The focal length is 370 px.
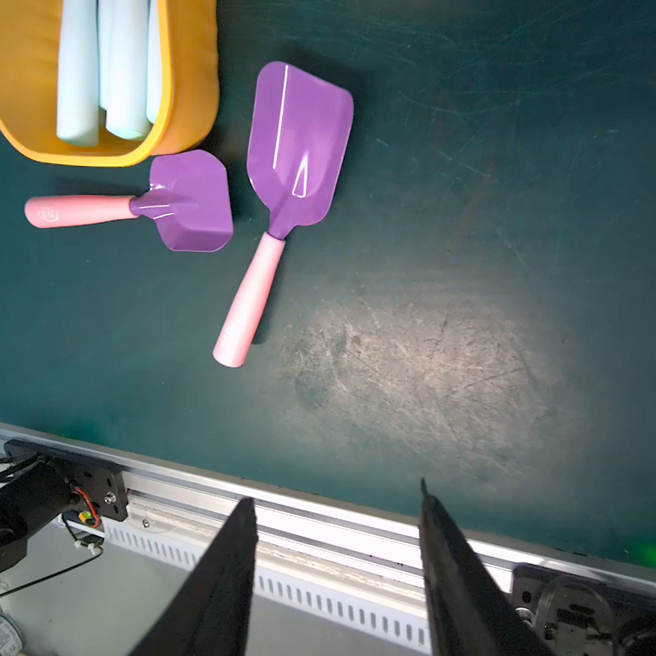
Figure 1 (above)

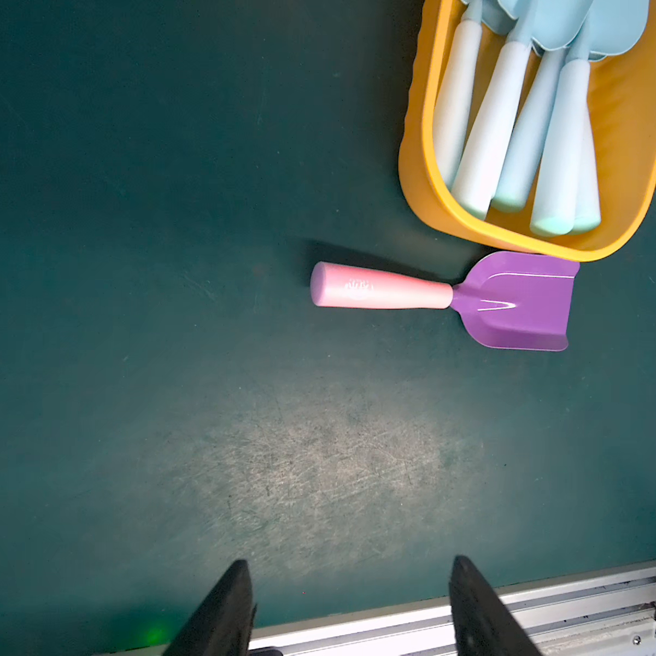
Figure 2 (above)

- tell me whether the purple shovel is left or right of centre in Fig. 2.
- Right.
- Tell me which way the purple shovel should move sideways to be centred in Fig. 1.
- Right.
